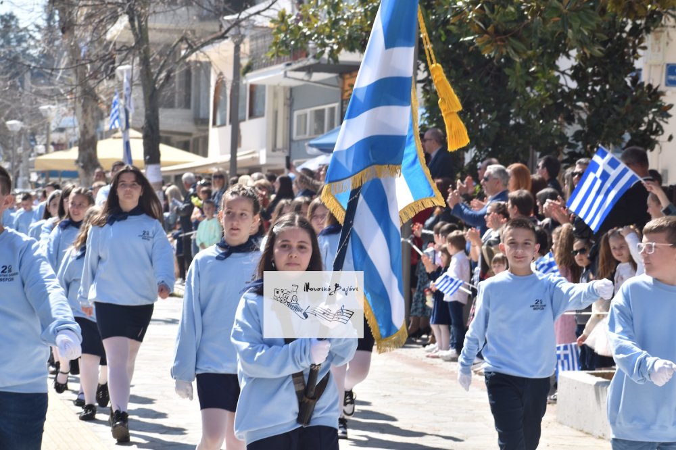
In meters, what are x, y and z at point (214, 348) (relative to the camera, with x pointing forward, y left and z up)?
(6.21, 0.68, -0.68)

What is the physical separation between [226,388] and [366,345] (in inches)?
97.2

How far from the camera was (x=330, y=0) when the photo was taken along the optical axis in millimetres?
15867

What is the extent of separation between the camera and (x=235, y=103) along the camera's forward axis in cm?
2353

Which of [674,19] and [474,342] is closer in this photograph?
[474,342]

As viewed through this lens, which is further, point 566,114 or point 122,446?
point 566,114

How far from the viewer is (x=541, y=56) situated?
1290 centimetres

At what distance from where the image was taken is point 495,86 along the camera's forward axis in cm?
1553

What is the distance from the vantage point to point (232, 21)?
2191cm

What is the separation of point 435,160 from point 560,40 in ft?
7.77

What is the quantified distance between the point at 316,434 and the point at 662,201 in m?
4.82

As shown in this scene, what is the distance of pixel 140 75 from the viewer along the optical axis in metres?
24.0

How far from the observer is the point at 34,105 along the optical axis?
52.5 meters

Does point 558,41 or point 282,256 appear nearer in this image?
point 282,256

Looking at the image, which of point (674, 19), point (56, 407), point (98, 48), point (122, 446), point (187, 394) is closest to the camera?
point (187, 394)

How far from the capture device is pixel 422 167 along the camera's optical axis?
5609 mm

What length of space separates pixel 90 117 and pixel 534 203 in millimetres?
19468

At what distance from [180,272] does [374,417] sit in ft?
48.8

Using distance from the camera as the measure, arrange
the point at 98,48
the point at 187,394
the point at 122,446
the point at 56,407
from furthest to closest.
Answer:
the point at 98,48 > the point at 56,407 > the point at 122,446 > the point at 187,394

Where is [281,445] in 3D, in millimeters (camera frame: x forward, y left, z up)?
(4777, 240, -937)

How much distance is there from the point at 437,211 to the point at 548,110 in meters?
2.18

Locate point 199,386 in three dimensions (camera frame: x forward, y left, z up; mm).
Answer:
(6242, 771, -898)

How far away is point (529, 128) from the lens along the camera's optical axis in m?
14.7
